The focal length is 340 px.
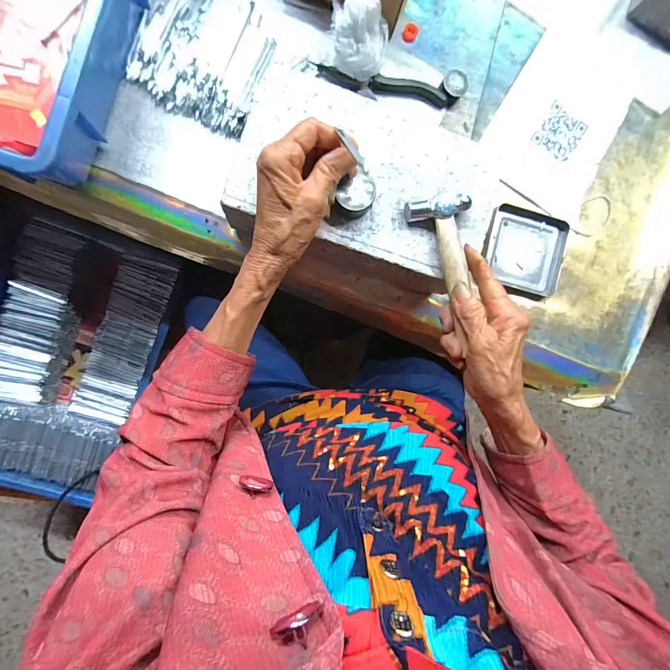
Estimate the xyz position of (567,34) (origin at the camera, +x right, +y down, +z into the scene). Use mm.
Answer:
(296, -383, 433)

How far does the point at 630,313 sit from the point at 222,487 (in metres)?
0.520

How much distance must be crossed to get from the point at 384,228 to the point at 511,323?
0.140 m

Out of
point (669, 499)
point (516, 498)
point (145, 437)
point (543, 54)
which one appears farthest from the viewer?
point (669, 499)

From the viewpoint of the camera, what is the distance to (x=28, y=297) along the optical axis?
560 millimetres

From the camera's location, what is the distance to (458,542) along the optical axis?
0.237m

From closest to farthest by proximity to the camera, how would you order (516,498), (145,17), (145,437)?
(145,437)
(516,498)
(145,17)

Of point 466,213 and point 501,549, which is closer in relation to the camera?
point 501,549

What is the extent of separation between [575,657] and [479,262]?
0.261 metres

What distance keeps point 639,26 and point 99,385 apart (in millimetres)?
947

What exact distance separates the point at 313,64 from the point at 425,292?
29.1cm

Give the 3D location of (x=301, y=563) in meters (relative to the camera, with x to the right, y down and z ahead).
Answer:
(-0.019, 0.132, 0.196)

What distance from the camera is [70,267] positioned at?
561 millimetres

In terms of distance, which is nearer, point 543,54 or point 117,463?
point 117,463

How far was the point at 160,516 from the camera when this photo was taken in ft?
0.750

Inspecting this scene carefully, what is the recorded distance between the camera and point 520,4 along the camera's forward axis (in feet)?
1.436

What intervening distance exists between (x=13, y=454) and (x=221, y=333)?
54.3 centimetres

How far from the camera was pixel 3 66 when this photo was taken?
0.346 metres

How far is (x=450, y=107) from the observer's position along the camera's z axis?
415mm

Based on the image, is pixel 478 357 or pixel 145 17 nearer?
pixel 478 357

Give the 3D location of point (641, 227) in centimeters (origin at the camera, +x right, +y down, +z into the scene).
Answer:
(39.8, -14.0, 44.1)

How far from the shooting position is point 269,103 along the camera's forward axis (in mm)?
310

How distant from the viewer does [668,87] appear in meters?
0.458
